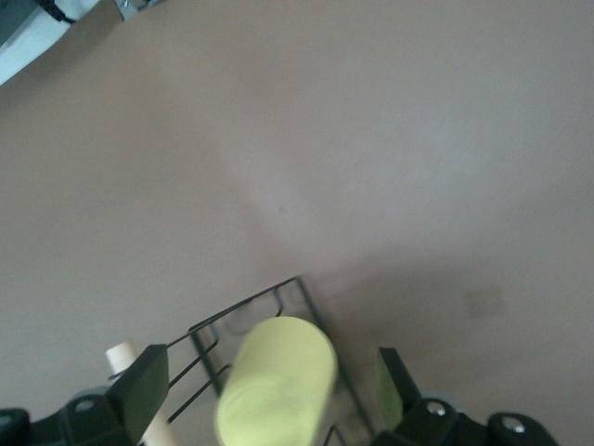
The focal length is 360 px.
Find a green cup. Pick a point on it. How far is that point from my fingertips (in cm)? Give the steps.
Where the fingertips would meet: pixel (275, 355), depth ≈ 16.4 cm
Green cup: pixel (277, 389), depth ≈ 18.5 cm
Ahead = object depth - fingertip depth = 18.5 - 16.4 = 2.1 cm
Right of the fingertips ≈ -0.1 cm
Down from the fingertips ≈ 2.6 cm
Distance = √(ahead² + right² + down²) = √(2.1² + (-0.1)² + 2.6²) = 3.3 cm
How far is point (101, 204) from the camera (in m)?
0.40
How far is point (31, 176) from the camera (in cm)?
42.8
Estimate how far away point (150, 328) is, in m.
0.39
